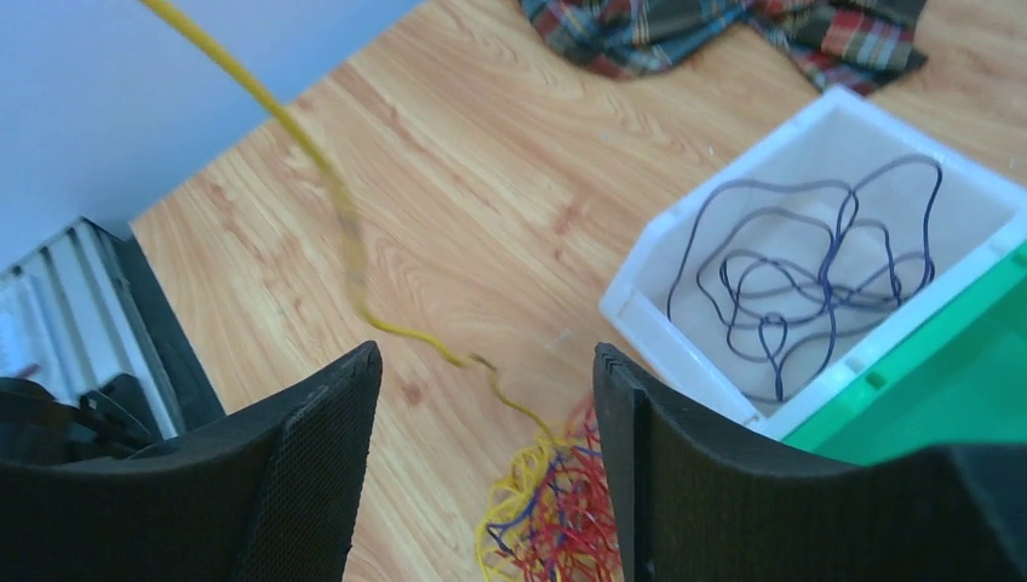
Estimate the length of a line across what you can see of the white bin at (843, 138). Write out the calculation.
Real span ≈ 12.2 cm
Opposite edges: (738, 158), (892, 347)
Span in pixels = √((892 − 738)² + (347 − 158)²) = 244 px
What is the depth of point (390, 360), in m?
0.371
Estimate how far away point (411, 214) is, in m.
0.427
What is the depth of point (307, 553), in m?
0.094
